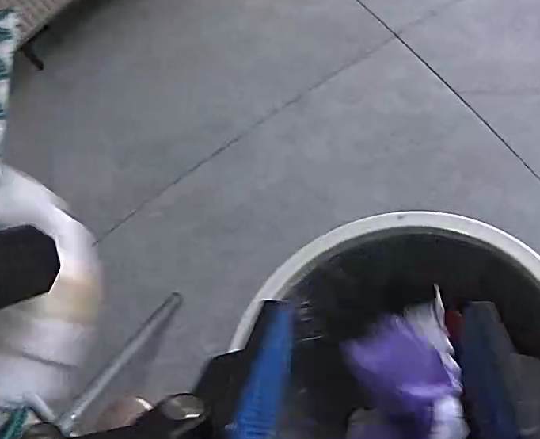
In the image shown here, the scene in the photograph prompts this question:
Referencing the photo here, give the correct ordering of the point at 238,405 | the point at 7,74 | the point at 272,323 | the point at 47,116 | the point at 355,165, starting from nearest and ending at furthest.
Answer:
the point at 238,405 < the point at 272,323 < the point at 7,74 < the point at 355,165 < the point at 47,116

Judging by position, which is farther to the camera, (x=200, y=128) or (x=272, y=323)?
(x=200, y=128)

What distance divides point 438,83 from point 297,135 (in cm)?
23.5

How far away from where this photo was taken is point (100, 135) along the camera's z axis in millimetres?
1040

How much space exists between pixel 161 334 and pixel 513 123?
0.592m

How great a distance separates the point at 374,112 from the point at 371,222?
0.424 metres

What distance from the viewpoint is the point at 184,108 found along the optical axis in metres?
0.935

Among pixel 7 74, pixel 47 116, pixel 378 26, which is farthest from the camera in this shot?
pixel 47 116

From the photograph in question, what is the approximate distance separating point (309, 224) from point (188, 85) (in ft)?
1.517

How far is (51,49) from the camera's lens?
1454 mm

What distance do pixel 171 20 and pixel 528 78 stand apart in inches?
34.51

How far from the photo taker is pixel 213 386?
9.2 cm

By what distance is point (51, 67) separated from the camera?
137.5 centimetres

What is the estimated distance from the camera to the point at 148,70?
3.521 feet

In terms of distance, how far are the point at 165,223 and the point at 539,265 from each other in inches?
25.45

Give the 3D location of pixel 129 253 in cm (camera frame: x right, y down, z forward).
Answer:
(-24.5, 5.9, 82.2)

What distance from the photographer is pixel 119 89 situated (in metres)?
1.096

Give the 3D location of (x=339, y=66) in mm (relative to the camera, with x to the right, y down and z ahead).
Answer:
(113, -259, 797)

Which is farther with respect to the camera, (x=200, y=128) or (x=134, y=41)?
(x=134, y=41)

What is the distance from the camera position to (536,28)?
2.140 ft

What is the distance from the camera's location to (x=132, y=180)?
909 mm

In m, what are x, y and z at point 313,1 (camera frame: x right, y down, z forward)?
(0.076, -0.440, 0.922)
